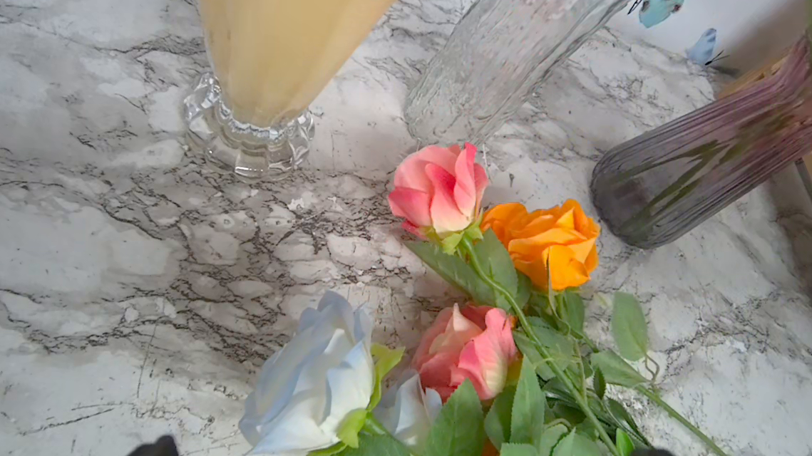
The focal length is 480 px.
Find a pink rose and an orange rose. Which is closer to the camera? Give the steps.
Pink rose: at (467, 348), depth ≈ 27.4 cm
Orange rose: at (547, 238), depth ≈ 32.2 cm
Compare the depths: 27.4 < 32.2
Answer: pink rose
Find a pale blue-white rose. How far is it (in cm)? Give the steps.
Position in the image: (315, 383)
Edge pixels: (274, 353), (351, 412)
Span in the image = √((351 - 274)² + (412 - 353)²) = 97 px
Actual span ≈ 4.2 cm
Depth = focal length × actual span / span in the image = 480 × 4.2 / 97 = 20.8 cm
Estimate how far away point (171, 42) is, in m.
0.343
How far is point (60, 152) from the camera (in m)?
0.285
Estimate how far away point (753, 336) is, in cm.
50.4
